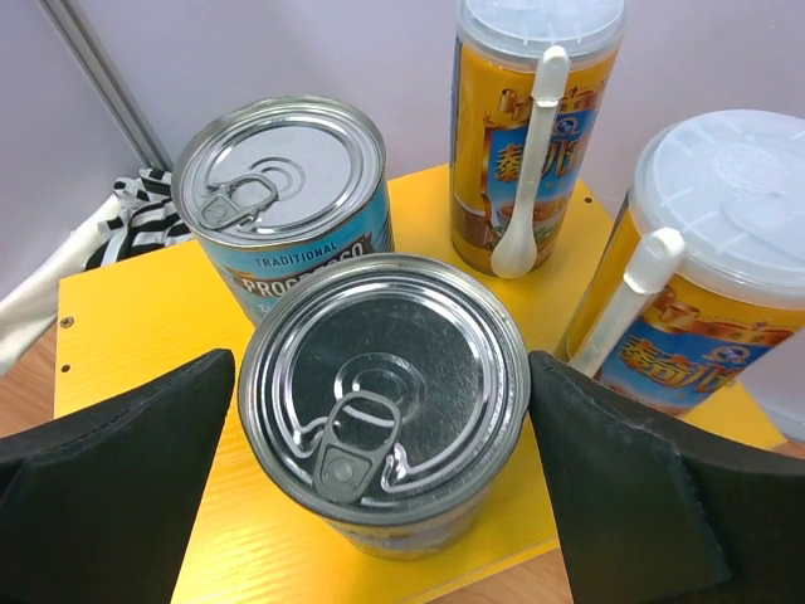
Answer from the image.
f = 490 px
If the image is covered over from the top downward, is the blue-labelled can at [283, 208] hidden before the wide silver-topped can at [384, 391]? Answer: yes
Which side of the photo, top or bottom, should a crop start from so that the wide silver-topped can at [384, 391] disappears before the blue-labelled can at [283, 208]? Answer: bottom
